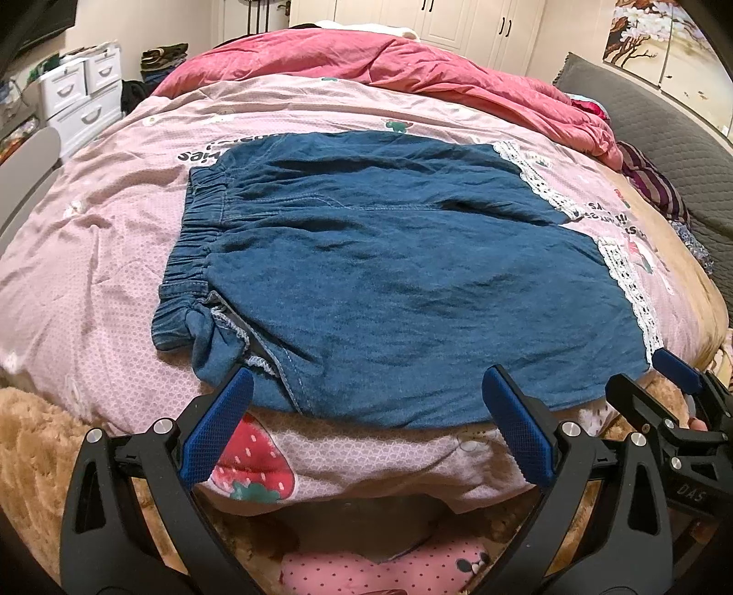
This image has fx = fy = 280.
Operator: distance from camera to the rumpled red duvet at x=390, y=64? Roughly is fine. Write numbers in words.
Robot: Sixty-four centimetres.
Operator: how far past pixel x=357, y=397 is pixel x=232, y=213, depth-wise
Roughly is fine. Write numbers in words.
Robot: Six centimetres.
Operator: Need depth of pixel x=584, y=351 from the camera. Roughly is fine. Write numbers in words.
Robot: Eighteen centimetres.
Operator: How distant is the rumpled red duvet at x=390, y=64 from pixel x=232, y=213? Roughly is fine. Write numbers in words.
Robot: Seventy-nine centimetres.
